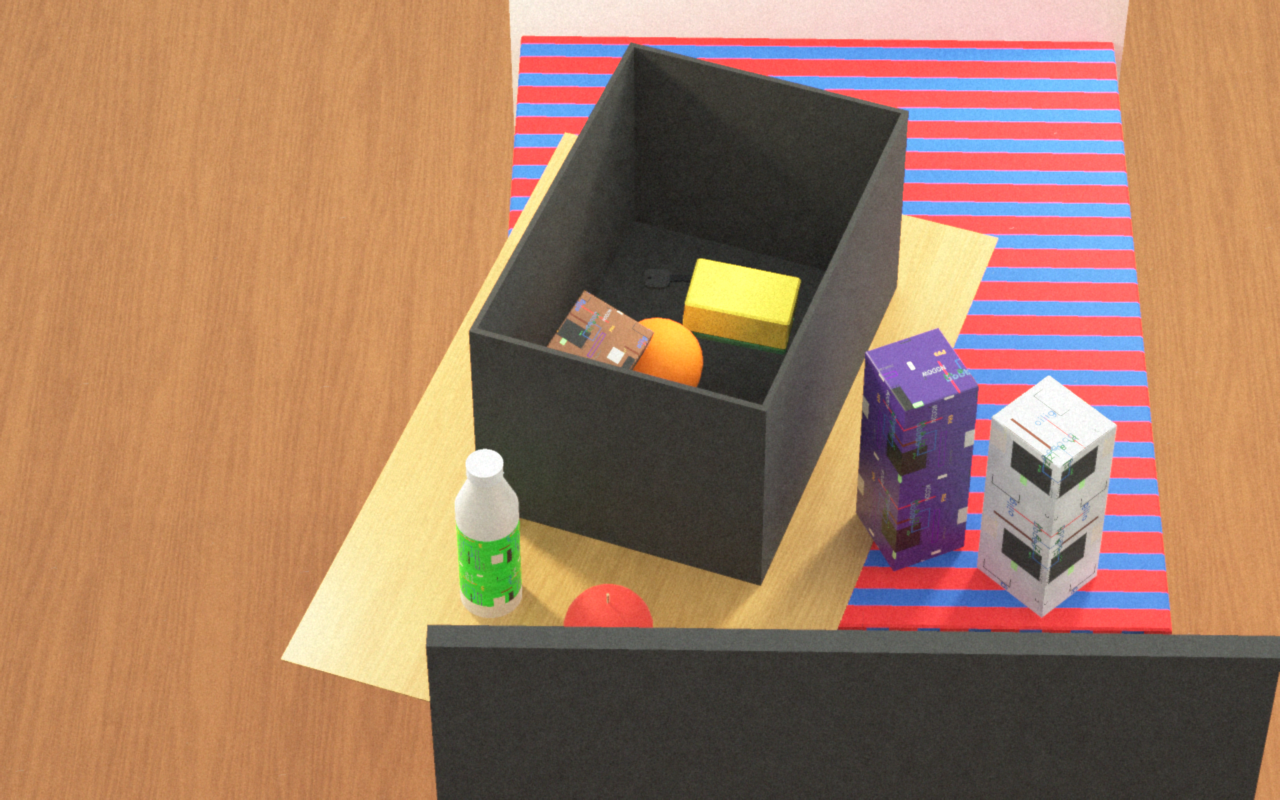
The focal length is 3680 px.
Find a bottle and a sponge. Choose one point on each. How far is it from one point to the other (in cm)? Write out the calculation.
Bottle: pixel (488, 538), depth: about 303.2 cm
Sponge: pixel (741, 306), depth: about 317.9 cm
Difference across the image: about 28.9 cm
Depth difference = 317.9 - 303.2 = 14.7 cm
Total distance = sqrt(difference across the image^2 + depth difference^2) = sqrt(28.9^2 + 14.7^2) = 32.4 cm
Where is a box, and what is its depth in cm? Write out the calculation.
Location: (1045, 495)
Edge pixels: (985, 488), (1105, 505)
Apparent span = sqrt((1105 - 985)^2 + (505 - 488)^2) = 121 px
True span: about 10.0 cm
Depth = focal length * true span / apparent span = 3680 * 10.0 / 121 = 304.1 cm
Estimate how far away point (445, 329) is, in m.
4.357
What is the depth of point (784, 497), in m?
3.128
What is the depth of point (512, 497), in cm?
303.1
